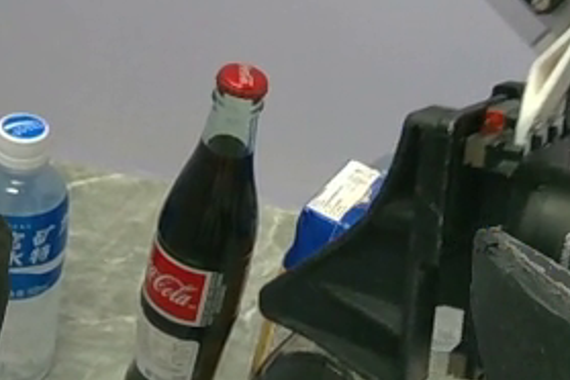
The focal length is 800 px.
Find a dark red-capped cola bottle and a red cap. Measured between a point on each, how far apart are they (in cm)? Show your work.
Dark red-capped cola bottle: at (203, 244), depth: about 45.5 cm
Red cap: at (240, 80), depth: about 41.8 cm
Difference across the image: about 9.2 cm
Depth difference = 45.5 - 41.8 = 3.7 cm
Distance = sqrt(difference across the image^2 + depth difference^2) = sqrt(9.2^2 + 3.7^2) = 9.9 cm
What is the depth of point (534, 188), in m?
0.261
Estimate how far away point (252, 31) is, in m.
0.710
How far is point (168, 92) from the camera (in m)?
0.748
